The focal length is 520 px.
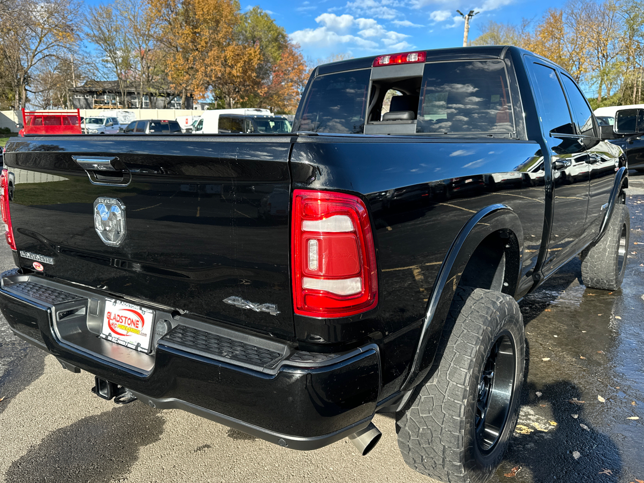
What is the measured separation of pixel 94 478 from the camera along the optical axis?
2507 millimetres

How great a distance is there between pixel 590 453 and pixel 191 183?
2.45 m

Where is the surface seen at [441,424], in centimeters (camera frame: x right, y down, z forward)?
(49, 75, 215)

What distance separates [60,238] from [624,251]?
18.2 feet

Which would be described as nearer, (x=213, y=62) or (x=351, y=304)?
(x=351, y=304)

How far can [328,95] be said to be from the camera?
4019 mm

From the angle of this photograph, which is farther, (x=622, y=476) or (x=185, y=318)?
(x=622, y=476)

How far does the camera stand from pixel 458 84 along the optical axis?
339cm

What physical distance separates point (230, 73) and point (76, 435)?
143 feet

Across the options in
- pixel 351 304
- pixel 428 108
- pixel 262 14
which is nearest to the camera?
pixel 351 304

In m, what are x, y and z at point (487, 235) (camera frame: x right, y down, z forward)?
(0.79, -0.03, 2.51)

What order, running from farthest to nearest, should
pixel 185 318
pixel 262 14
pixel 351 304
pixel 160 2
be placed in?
pixel 262 14
pixel 160 2
pixel 185 318
pixel 351 304

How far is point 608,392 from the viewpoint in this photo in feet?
11.2

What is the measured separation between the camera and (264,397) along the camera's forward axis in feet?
5.72

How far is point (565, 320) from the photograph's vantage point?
4692 millimetres

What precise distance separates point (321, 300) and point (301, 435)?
1.50 feet

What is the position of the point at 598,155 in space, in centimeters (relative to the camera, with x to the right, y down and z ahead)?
(226, -70, 426)

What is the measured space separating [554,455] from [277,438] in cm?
170

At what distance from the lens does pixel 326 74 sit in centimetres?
409

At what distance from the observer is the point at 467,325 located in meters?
2.27

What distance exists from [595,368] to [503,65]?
2.23m

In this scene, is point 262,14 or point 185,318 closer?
point 185,318

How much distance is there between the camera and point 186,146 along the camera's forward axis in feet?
6.26
